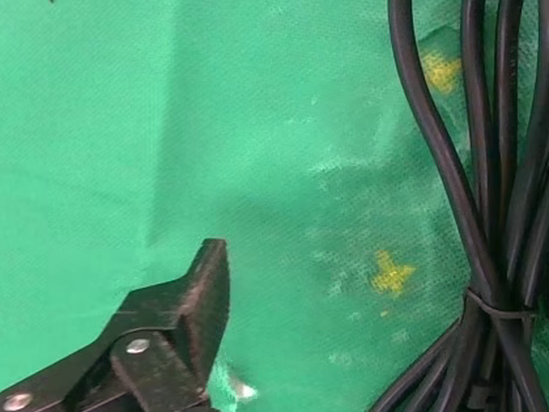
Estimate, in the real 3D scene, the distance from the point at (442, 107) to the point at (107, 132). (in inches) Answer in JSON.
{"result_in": 4.7}
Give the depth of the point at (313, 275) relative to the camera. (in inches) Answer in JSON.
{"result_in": 7.2}
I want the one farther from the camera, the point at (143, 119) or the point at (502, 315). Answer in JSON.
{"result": "point at (143, 119)"}
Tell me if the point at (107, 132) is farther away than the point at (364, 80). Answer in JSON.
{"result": true}
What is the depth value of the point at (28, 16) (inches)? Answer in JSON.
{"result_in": 8.8}
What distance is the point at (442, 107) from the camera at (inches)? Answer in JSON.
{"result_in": 6.2}
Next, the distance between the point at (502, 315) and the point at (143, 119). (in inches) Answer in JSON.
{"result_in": 5.4}
